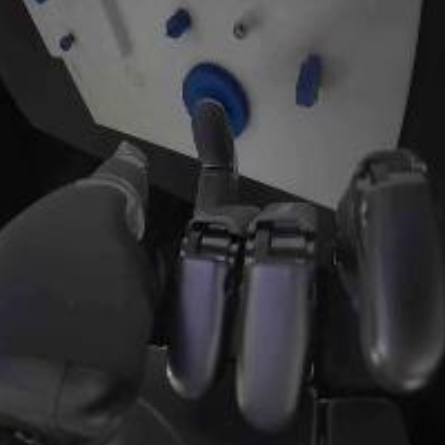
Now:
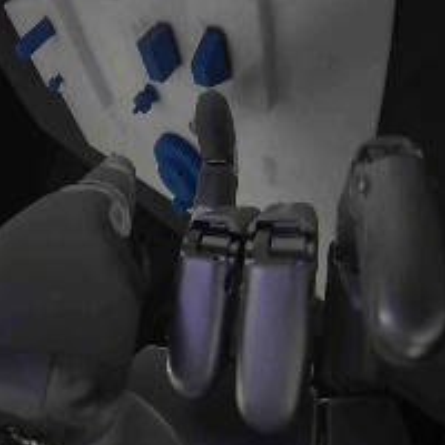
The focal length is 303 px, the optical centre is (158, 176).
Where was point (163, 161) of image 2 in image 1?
[193, 97]
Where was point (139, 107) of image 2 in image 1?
[170, 32]
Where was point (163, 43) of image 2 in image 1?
out of view
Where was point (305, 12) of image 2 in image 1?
out of view
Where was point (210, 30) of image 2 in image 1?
out of view
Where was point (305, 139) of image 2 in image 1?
[357, 16]
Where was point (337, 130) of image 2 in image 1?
out of view
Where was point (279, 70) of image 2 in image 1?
out of view
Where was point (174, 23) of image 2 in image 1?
out of view
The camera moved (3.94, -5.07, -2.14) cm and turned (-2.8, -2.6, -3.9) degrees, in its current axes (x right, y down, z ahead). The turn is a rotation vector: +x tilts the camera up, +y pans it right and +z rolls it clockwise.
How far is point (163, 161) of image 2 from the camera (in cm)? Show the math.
In image 1: (193, 97)
Lens distortion: too large to triangulate
Estimated depth ~ 25.6 cm
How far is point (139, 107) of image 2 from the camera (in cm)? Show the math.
In image 1: (170, 32)
Lens distortion: too large to triangulate
Estimated depth ~ 22.2 cm
